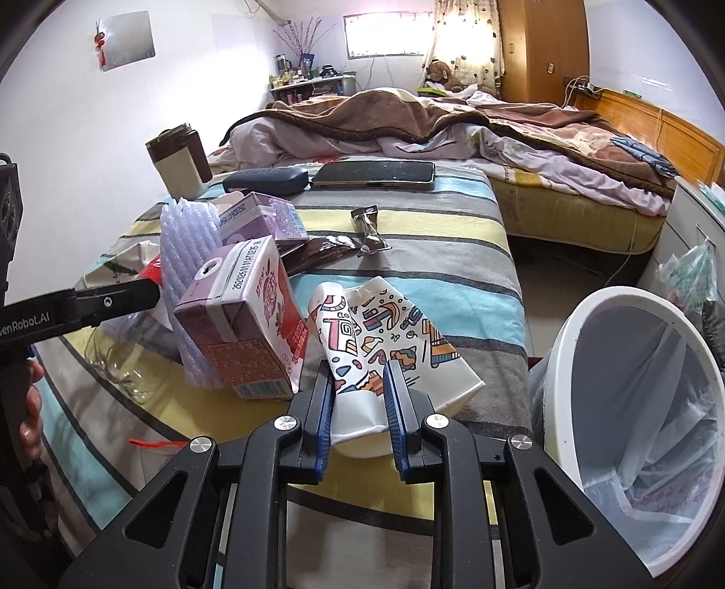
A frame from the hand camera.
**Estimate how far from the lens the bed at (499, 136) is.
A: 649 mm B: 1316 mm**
A

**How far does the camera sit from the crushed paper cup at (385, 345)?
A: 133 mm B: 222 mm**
A

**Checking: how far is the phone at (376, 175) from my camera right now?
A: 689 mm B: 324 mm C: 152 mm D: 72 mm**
B

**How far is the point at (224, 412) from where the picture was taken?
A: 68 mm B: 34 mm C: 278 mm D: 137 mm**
D

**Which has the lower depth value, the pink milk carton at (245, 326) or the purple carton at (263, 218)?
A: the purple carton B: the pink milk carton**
B

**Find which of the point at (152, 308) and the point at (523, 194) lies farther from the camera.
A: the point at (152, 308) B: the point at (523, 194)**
B

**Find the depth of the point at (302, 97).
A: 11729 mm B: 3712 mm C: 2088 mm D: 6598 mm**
C

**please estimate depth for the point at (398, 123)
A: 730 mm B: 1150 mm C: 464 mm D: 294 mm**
A

